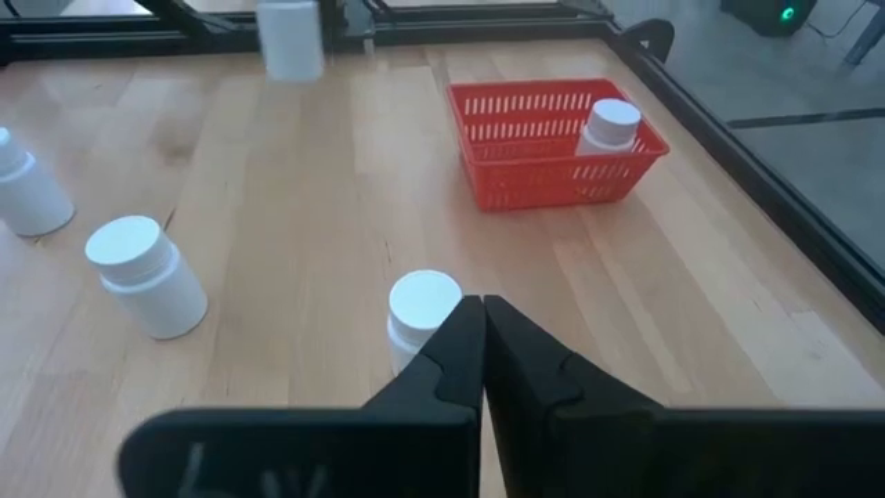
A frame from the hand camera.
Q: From end to end, how long is the small white cylindrical bottle located at (x=148, y=277)? Use a full sentence.
A: Measured along its longest side, the small white cylindrical bottle located at (x=148, y=277) is about 77 mm.
Q: Ranking the red basket and the small white cylindrical bottle located at (x=148, y=277) by distance from the camera, which comes out farther? Use a full sentence.
A: For the red basket versus the small white cylindrical bottle located at (x=148, y=277), the deeper object is the red basket.
